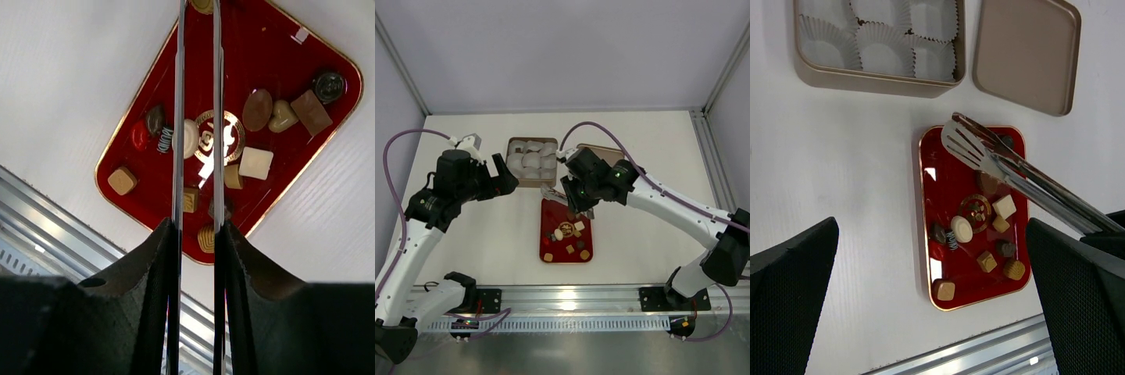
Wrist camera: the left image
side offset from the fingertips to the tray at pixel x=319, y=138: Right: 106 millimeters
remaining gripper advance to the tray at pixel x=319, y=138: 126 millimeters
